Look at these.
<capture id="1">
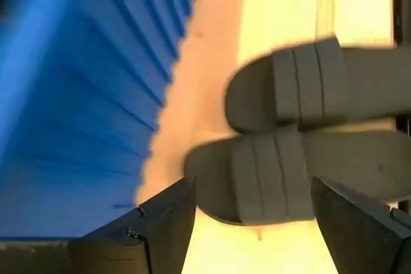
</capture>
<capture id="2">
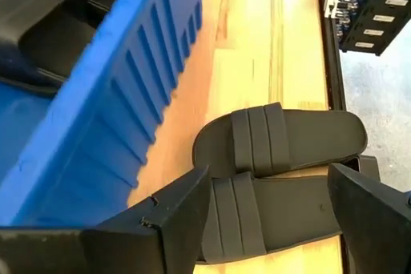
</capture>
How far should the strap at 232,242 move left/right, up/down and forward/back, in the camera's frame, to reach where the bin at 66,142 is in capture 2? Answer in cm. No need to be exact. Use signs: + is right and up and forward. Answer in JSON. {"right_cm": -10, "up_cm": 11, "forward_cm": -10}
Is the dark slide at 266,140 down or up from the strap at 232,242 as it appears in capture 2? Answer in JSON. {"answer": "up"}
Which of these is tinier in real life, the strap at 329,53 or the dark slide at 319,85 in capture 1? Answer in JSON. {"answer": "strap"}
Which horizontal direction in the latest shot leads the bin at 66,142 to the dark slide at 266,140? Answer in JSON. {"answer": "right"}
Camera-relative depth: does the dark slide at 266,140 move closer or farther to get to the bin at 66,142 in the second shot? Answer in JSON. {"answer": "closer"}
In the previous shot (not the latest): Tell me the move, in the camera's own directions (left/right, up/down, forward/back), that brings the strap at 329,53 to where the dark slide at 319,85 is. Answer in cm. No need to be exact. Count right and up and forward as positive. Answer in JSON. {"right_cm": -1, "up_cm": -3, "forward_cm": 0}
